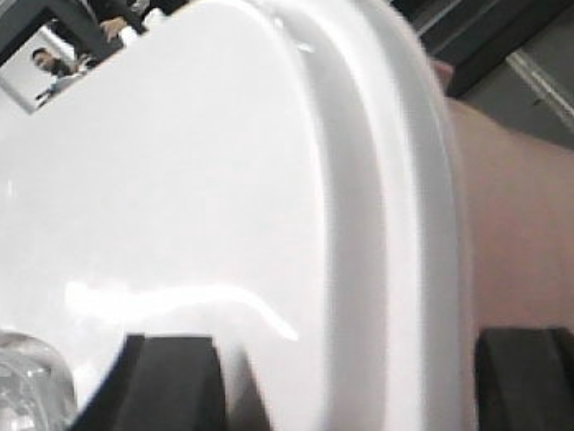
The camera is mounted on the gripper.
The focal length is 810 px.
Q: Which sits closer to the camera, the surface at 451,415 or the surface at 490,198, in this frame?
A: the surface at 451,415
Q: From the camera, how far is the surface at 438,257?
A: approx. 110 mm
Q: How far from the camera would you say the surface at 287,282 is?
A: approx. 114 mm
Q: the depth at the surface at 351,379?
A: approx. 104 mm
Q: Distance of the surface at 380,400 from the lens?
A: approx. 105 mm
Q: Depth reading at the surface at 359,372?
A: approx. 105 mm
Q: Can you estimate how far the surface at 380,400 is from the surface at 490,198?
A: approx. 52 mm
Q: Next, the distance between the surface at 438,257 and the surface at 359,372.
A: approx. 19 mm
